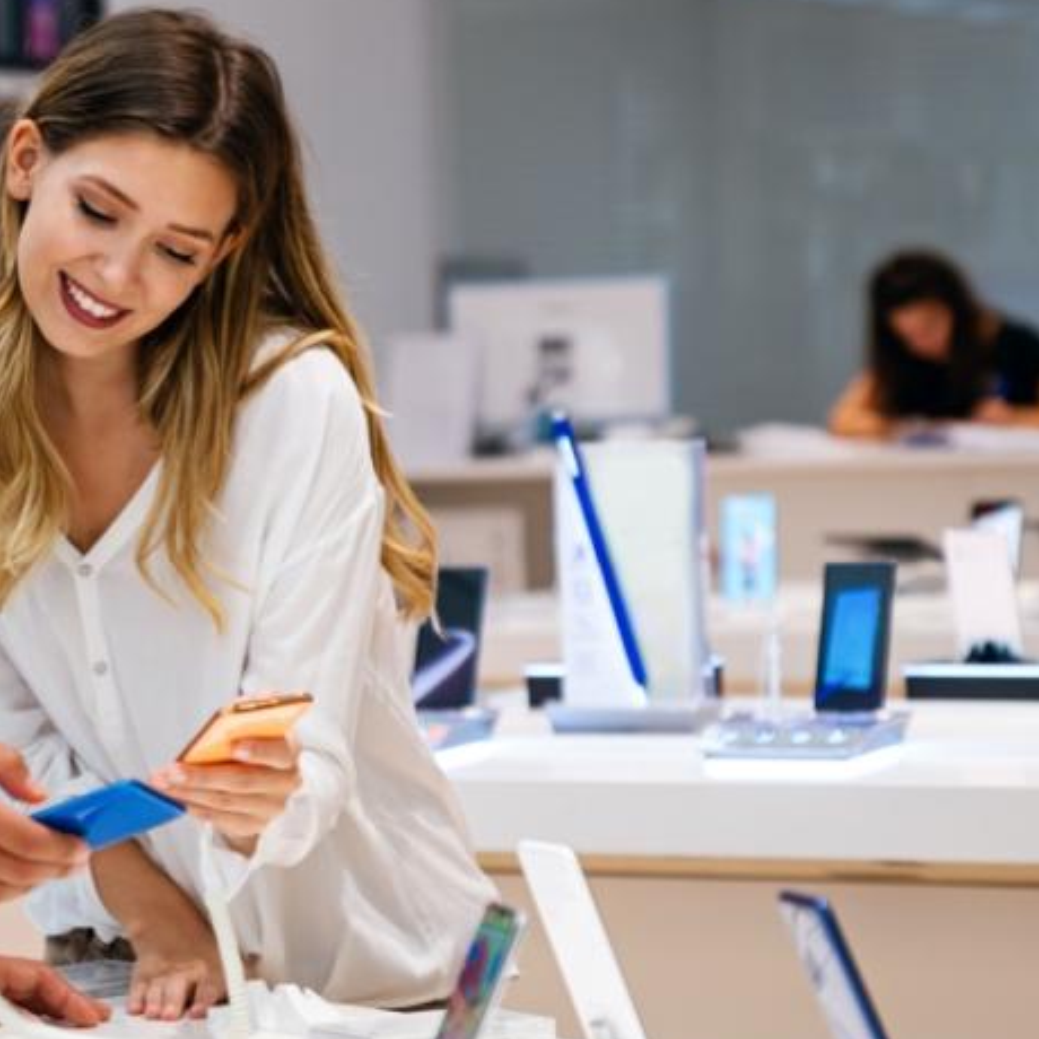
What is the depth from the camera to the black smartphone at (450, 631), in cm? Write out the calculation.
Edges: (457, 565), (442, 712)
Real size parallel to the image plane ≈ 19.9 cm
Size in the image = √((457 − 442)² + (712 − 565)²) = 148 px
Focal length ≈ 2730 px
Depth = focal length × real size ÷ size in the image = 2730 × 19.9 ÷ 148 = 367.1 cm
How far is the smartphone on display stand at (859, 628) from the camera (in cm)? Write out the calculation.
Edges: (861, 561), (848, 715)
Real size parallel to the image plane ≈ 19.0 cm
Size in the image = √((861 − 848)² + (715 − 561)²) = 155 px
Depth = focal length × real size ÷ size in the image = 2730 × 19.0 ÷ 155 = 334.6 cm
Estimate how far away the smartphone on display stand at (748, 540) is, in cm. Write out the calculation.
Edges: (746, 492), (749, 603)
Real size parallel to the image plane ≈ 22.9 cm
Size in the image = √((749 − 746)² + (603 − 492)²) = 111 px
Depth = focal length × real size ÷ size in the image = 2730 × 22.9 ÷ 111 = 563.2 cm
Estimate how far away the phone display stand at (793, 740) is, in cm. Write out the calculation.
Edges: (704, 737), (904, 736)
Real size parallel to the image plane ≈ 24.0 cm
Size in the image = √((904 − 704)² + (737 − 736)²) = 200 px
Depth = focal length × real size ÷ size in the image = 2730 × 24.0 ÷ 200 = 327.6 cm
